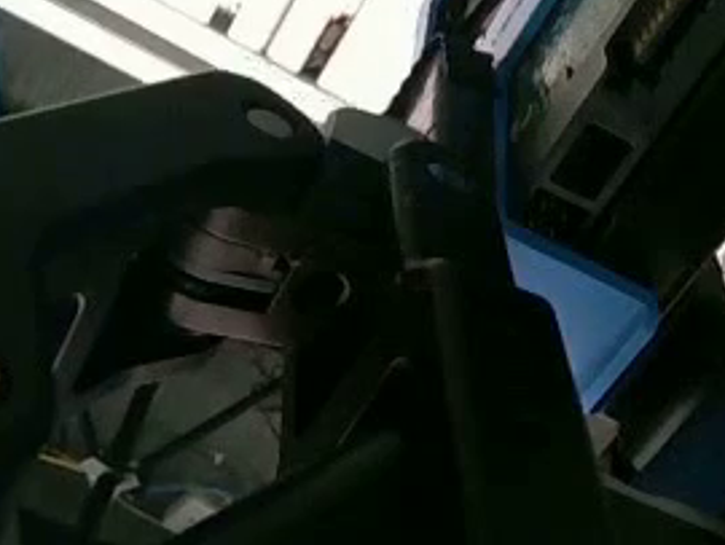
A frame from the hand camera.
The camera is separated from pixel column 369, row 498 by eight centimetres.
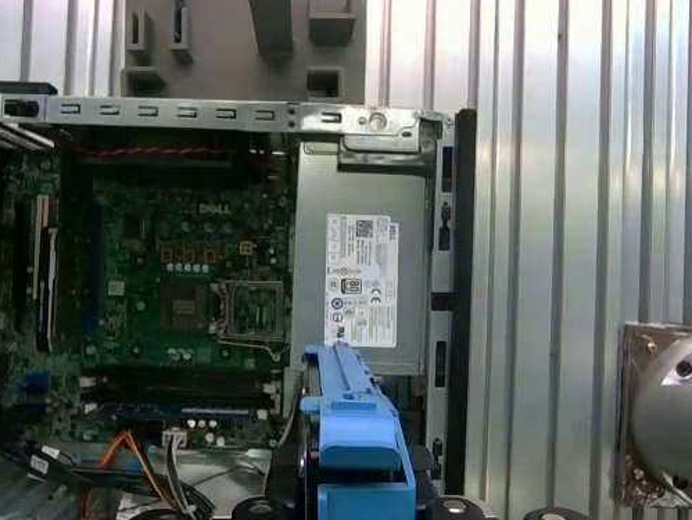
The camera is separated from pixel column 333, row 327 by thirty-two centimetres.
